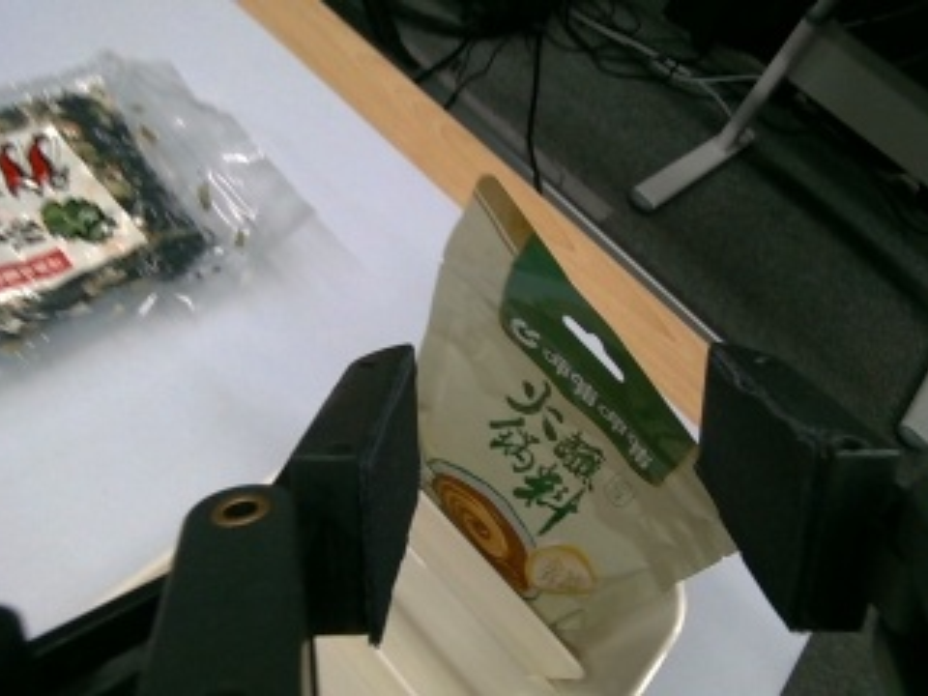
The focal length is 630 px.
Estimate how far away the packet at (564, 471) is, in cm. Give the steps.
Actual size ≈ 12.7 cm
Opposite edges: (433, 299), (659, 594)
Size in the image = √((659 - 433)² + (594 - 299)²) = 372 px
Distance from the camera = focal length × actual size / size in the image = 630 × 12.7 / 372 = 21.5 cm
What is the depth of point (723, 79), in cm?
182.1
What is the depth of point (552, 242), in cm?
43.8
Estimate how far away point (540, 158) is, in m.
1.464
